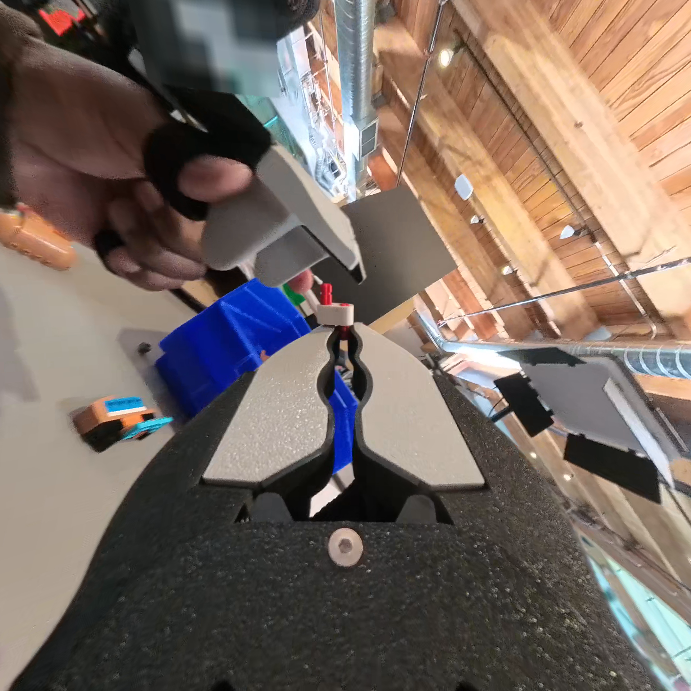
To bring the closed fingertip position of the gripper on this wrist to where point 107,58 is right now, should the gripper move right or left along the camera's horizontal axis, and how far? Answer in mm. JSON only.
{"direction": "left", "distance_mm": 119}

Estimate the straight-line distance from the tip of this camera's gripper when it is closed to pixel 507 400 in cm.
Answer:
78.1

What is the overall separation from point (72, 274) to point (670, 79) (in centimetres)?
308.3

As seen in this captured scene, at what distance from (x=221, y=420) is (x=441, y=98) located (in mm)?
4526

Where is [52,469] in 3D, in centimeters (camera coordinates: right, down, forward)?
(-17.7, 7.5, 17.5)

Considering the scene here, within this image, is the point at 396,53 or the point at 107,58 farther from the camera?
the point at 396,53

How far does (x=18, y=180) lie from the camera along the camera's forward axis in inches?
5.47

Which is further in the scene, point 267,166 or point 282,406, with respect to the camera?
point 267,166

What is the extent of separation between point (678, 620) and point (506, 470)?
25.924ft

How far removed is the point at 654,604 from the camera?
470.1cm

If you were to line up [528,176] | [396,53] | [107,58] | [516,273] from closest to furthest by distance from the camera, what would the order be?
[107,58], [528,176], [396,53], [516,273]

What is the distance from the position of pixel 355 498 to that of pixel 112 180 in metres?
0.199

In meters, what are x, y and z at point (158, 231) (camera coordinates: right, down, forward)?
(-0.099, -0.060, 0.153)

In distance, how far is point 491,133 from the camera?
3162 millimetres

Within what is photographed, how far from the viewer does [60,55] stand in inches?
4.85

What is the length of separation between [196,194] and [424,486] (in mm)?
135

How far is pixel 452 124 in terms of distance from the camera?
3364mm

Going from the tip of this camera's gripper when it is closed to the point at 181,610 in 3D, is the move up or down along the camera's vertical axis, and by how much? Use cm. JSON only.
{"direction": "down", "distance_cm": 4.7}

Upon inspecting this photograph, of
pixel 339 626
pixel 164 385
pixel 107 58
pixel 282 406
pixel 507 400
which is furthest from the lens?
pixel 507 400

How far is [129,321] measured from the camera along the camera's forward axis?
0.314 meters

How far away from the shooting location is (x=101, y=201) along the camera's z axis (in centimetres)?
15.6

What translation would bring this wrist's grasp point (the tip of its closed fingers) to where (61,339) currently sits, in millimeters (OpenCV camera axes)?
(-225, 4, 86)

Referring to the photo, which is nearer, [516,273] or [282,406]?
[282,406]

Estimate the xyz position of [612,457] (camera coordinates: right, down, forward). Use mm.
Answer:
(547, 231, 595)

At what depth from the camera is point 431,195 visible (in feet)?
15.113

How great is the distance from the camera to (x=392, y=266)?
749mm

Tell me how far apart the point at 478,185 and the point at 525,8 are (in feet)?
4.602
